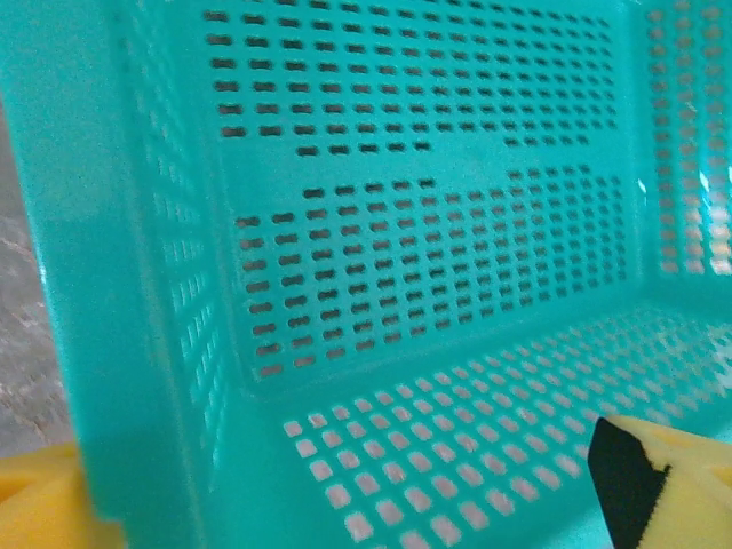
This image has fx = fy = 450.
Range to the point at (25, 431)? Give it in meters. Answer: That's 0.171 m.
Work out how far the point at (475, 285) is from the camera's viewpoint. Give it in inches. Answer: 9.8 in.
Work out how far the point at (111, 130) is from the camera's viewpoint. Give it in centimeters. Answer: Looks like 7.4 cm.
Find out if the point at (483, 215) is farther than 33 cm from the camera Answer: no
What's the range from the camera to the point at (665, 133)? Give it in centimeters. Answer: I'd say 28.8 cm.
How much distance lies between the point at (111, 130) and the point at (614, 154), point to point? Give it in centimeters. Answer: approx 30.5 cm
